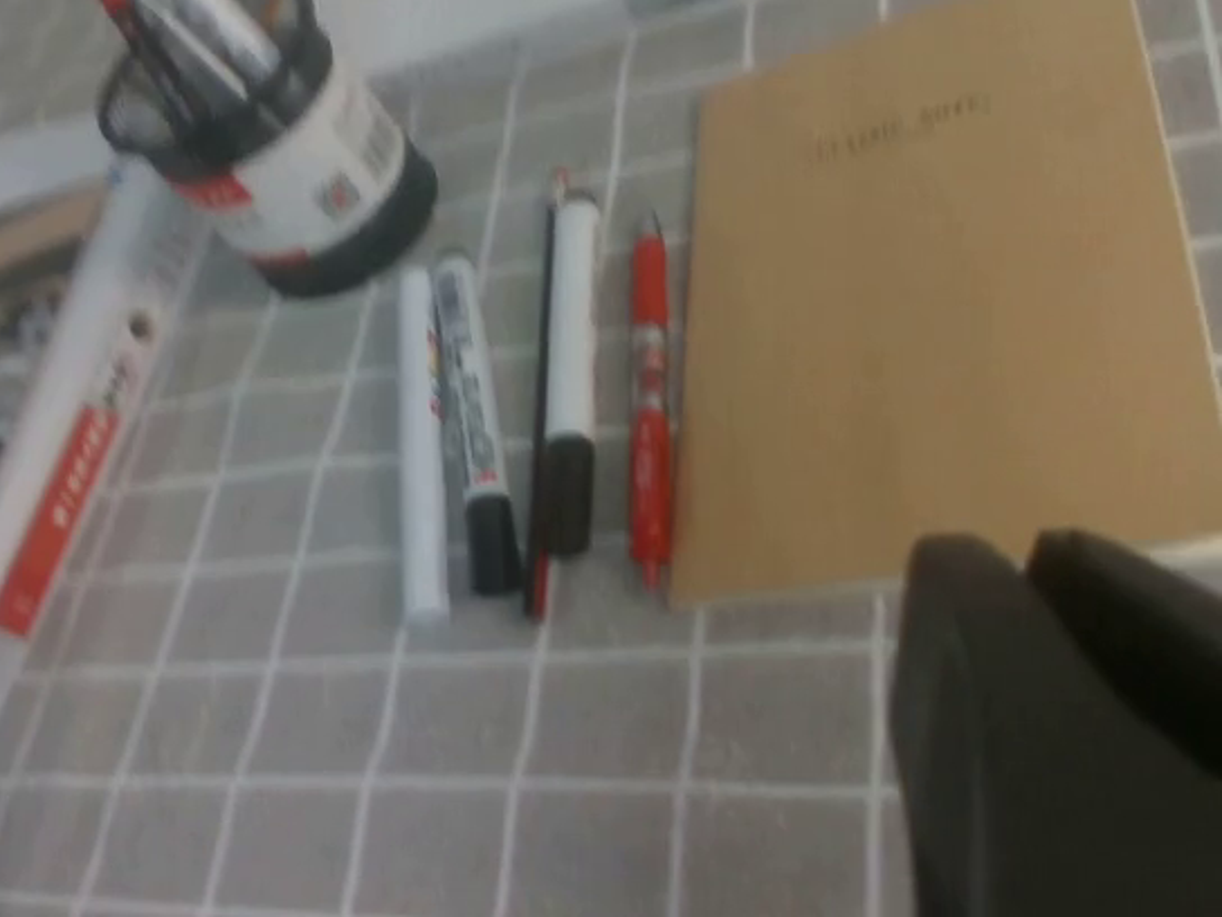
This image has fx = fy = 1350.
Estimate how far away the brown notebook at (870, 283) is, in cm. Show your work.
Actual size ≈ 13.9 cm
Edges: (687, 307), (1186, 242)
Size in pixels = √((1186 − 687)² + (307 − 242)²) = 503 px
Distance from the camera = focal length × actual size ÷ size in pixels = 1350 × 13.9 ÷ 503 = 37.3 cm
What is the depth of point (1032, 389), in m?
0.352
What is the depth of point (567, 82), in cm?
53.4
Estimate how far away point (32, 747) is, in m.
0.464
